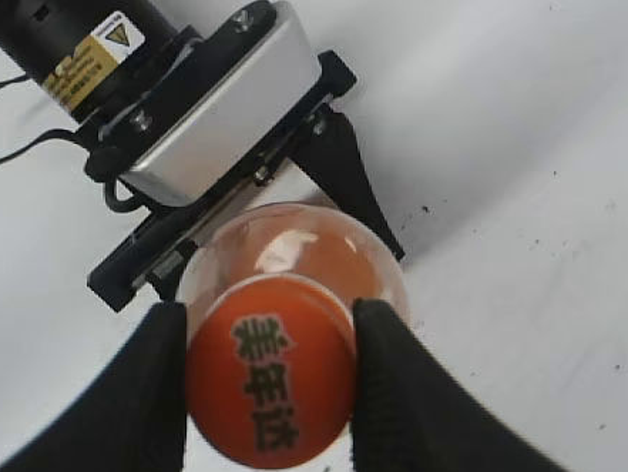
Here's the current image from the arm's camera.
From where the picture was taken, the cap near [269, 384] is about 4.3 inches away.
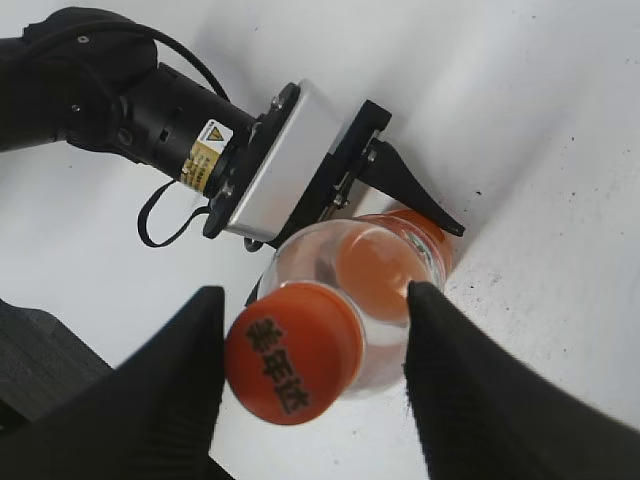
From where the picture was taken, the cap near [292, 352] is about 4.1 inches away.
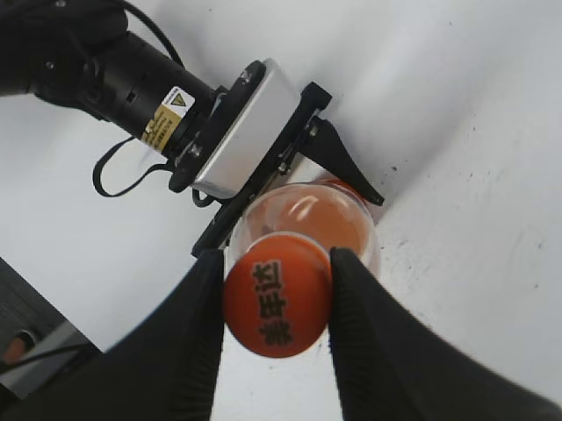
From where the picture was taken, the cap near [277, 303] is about 4.3 inches away.
